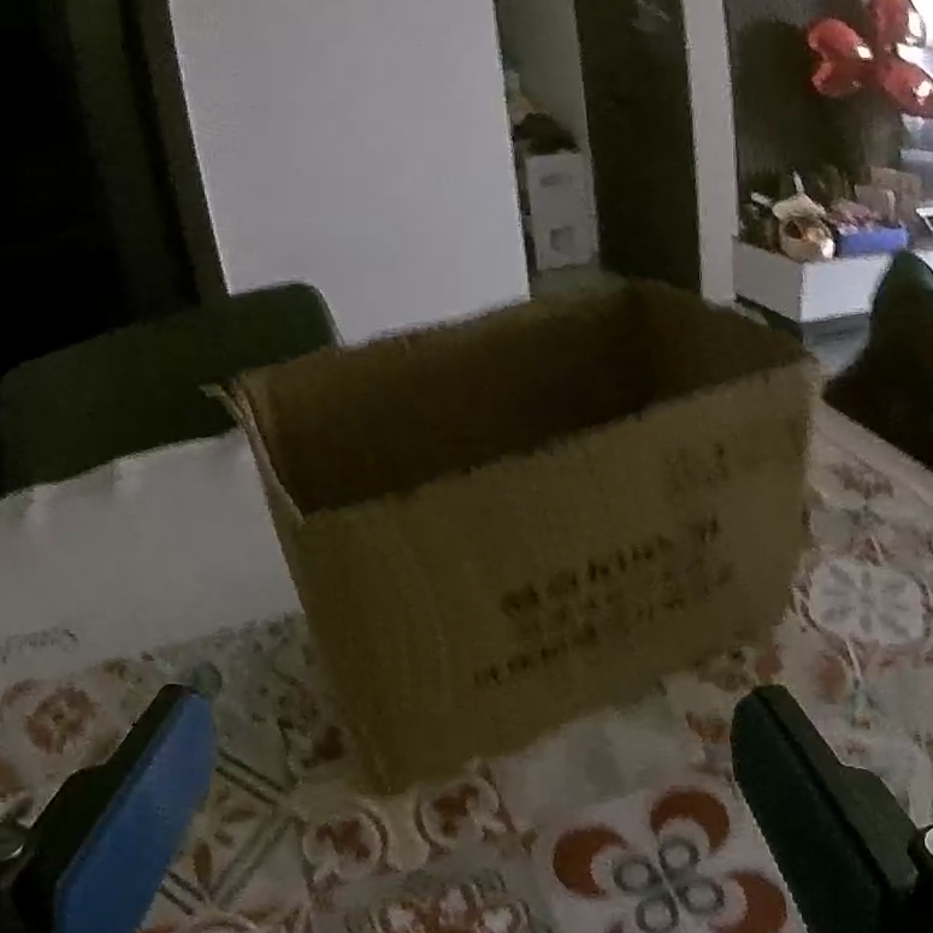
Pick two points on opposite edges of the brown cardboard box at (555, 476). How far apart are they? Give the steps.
Actual size: about 20.6 cm
Edges: (499, 311), (631, 697)
Apparent size = sqrt((631 - 499)^2 + (697 - 311)^2) = 408 px
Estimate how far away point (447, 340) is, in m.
0.37
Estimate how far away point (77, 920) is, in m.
0.07
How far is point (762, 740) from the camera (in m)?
0.10
